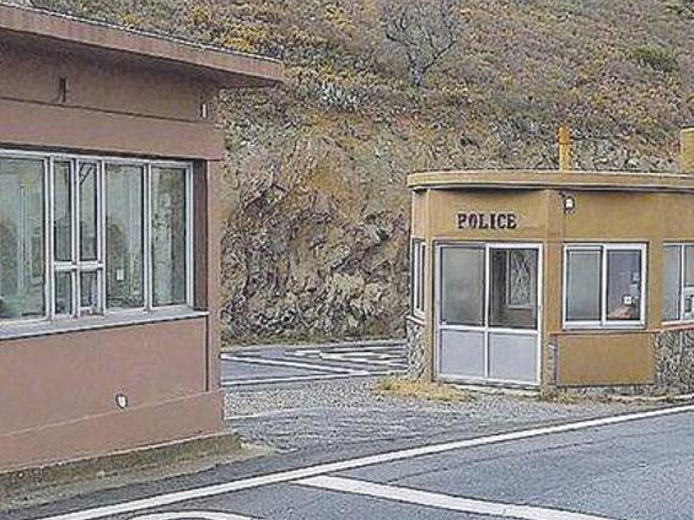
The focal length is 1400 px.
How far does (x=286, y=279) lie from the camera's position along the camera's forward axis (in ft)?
119

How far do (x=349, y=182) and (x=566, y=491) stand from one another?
26895 millimetres

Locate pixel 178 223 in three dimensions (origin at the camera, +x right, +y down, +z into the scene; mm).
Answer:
(-1499, -321, 12520)

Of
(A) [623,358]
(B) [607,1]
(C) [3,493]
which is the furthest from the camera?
(B) [607,1]

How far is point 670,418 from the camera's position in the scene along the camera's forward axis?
17.8 metres

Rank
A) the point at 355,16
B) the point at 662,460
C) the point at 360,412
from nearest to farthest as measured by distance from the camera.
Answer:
the point at 662,460, the point at 360,412, the point at 355,16

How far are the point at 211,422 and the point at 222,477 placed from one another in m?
1.70

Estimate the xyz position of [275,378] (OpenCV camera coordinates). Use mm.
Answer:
(-1282, 2136, 25128)

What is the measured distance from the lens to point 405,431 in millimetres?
14527

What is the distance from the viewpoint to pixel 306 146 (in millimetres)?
37201

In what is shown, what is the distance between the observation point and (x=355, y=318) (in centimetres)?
3669

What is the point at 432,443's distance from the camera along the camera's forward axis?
43.8 feet

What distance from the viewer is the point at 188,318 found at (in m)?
12.5

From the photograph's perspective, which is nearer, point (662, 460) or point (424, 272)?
point (662, 460)

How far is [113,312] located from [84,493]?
6.40 feet

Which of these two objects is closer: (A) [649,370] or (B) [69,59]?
(B) [69,59]

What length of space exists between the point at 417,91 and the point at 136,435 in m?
30.7

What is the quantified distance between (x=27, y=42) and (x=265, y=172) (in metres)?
26.4

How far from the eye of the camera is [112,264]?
456 inches

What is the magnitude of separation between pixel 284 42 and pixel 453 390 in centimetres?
2284

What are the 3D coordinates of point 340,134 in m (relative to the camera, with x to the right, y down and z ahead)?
(-0.16, -3.42, 38.23)

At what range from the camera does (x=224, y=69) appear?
11.8 meters
